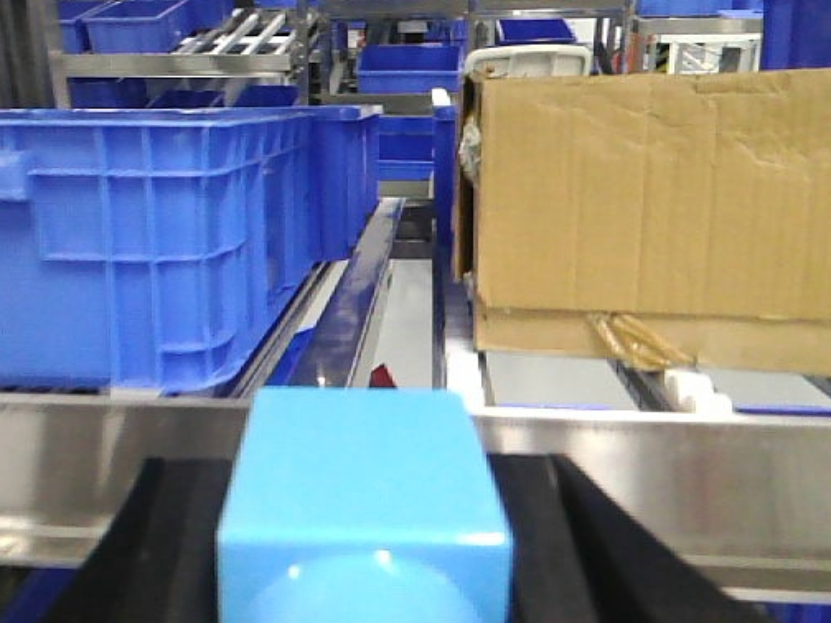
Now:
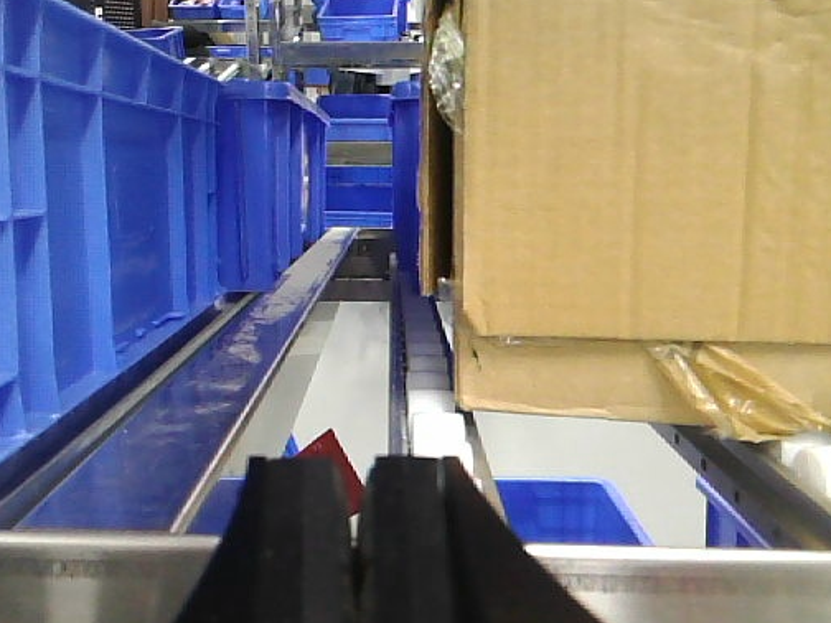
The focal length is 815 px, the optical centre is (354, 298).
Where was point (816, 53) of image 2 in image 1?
[683, 149]
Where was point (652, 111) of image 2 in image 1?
[588, 180]
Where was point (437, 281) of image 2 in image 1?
[463, 274]
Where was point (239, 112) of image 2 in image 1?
[322, 131]
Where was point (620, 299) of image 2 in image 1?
[569, 287]
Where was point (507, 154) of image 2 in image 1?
[504, 202]
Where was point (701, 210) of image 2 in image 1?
[616, 236]
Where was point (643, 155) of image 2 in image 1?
[583, 205]
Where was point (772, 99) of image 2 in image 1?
[657, 174]
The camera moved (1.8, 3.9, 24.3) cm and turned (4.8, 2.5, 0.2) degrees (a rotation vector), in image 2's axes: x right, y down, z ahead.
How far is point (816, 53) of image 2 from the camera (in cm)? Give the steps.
Match in image 1: (683, 149)
Lens distortion: small
With the camera's turn undone = (683, 149) rotated by (-4.8, -2.5, -0.2) degrees = (638, 219)
Disparity in x = 638 − 816 = -178 px
Pixels from centre = 638 − 354 = 284 px
Depth = (focal length × move right − pixels from centre × move ahead) / disparity = (815 × 1.8 − 284 × 24.3) / (-178) = (1467 − 6901.2) / (-178) = -5434.2 / (-178) = 30.5 cm
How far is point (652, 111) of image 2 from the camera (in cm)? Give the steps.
Match in image 1: (588, 180)
Lens distortion: small
With the camera's turn undone = (588, 180) rotated by (-4.8, -2.5, -0.2) degrees = (548, 249)
Disparity in y = 249 − 111 = 138 px
Pixels from centre = 249 − 298 = -49 px
Depth = (focal length × move down − pixels from centre × move ahead) / disparity = (815 × 3.9 − (-49) × 24.3) / 138 = (3178.5 − (-1190.7)) / 138 = 4369.2 / 138 = 31.7 cm
